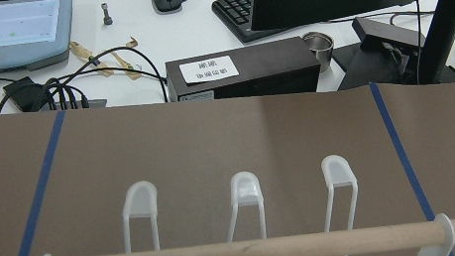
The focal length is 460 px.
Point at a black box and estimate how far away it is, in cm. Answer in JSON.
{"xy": [283, 65], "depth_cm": 70.3}
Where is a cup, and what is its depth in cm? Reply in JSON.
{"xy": [319, 43], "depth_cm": 78.8}
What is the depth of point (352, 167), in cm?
51.5
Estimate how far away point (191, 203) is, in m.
0.47
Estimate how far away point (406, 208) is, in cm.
47.7
